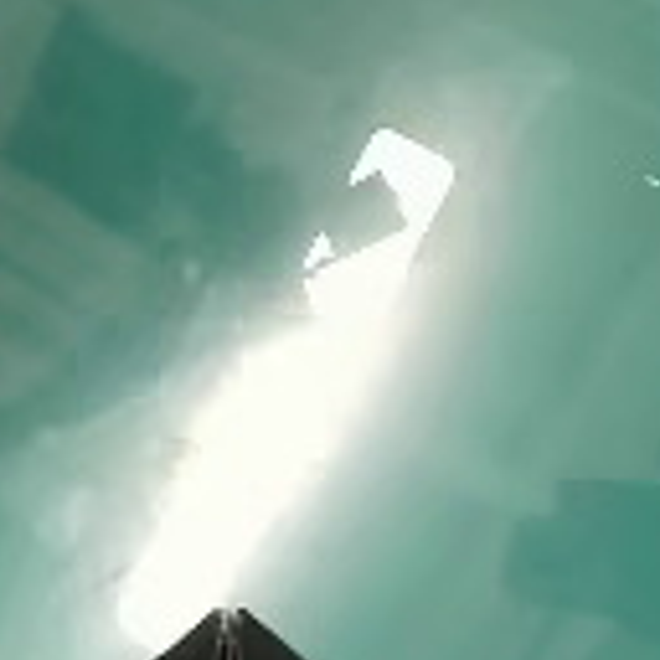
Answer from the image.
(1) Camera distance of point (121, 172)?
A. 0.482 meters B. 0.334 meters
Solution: B. 0.334 meters
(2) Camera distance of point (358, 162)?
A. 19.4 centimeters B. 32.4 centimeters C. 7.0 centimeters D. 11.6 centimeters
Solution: B. 32.4 centimeters
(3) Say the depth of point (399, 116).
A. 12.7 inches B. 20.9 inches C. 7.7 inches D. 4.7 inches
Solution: A. 12.7 inches
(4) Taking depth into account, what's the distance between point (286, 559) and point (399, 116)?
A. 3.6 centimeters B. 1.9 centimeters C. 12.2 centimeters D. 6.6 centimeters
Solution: C. 12.2 centimeters
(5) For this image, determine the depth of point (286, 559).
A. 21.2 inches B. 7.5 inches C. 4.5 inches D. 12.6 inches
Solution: D. 12.6 inches
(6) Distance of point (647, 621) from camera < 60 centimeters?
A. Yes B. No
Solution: A. Yes
